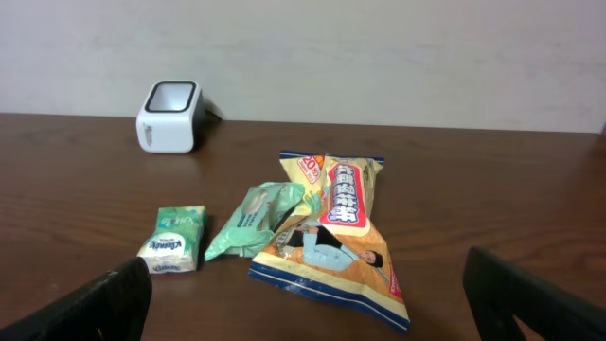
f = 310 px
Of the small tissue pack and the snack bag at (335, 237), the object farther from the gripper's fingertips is the small tissue pack.
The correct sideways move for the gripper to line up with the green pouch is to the left.
